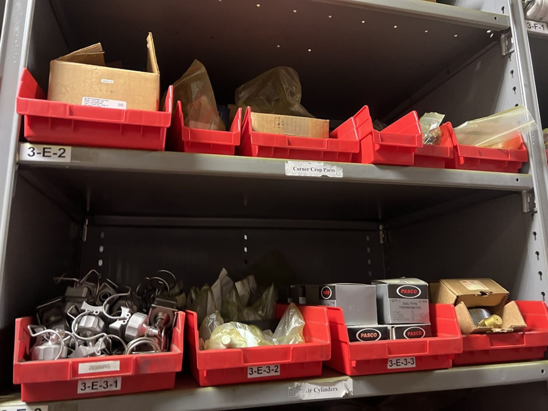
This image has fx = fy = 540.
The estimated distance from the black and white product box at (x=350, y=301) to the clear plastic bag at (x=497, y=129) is 49.2 centimetres.
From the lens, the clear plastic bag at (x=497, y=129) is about 114.9 centimetres away.
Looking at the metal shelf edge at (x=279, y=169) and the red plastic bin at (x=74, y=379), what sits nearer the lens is the red plastic bin.
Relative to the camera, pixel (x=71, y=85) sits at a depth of 92.1 centimetres.
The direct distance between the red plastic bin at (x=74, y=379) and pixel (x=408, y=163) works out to 71.1 centimetres.
